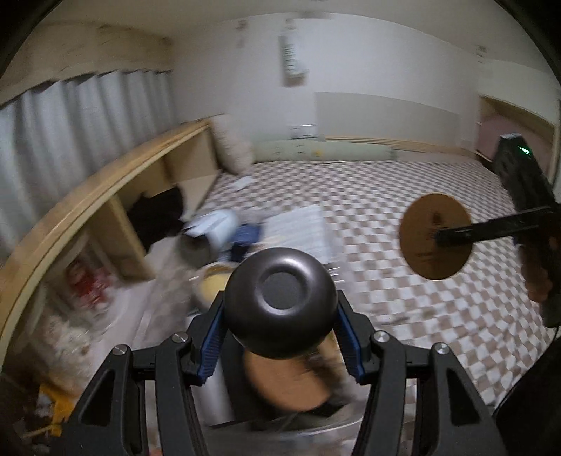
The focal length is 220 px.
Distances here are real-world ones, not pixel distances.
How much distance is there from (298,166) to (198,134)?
1.793ft

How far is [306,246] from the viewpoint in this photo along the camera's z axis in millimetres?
311

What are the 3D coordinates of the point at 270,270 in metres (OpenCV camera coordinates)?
(-0.003, 0.013, 0.094)

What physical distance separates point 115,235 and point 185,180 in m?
0.715

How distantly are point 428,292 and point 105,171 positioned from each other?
0.944m

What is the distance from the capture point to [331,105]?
42.50 inches

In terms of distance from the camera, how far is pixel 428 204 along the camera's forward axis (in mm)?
199

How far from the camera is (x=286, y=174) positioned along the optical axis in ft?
3.421

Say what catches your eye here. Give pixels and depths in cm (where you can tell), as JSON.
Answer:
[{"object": "dark grey rounded cup", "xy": [280, 284], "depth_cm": 9.1}, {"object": "clear bin", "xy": [315, 428]}, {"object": "cork coaster", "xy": [288, 386], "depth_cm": 15.7}]

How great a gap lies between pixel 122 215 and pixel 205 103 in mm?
1038

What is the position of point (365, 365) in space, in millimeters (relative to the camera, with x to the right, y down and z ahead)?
(31, 45, 63)

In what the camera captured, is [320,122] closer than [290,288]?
No

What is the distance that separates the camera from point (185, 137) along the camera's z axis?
0.659 meters

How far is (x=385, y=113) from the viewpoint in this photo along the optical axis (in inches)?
42.53

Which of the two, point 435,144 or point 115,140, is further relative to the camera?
point 435,144

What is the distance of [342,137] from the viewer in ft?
3.962

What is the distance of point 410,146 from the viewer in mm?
1195

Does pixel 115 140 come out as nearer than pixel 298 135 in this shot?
Yes
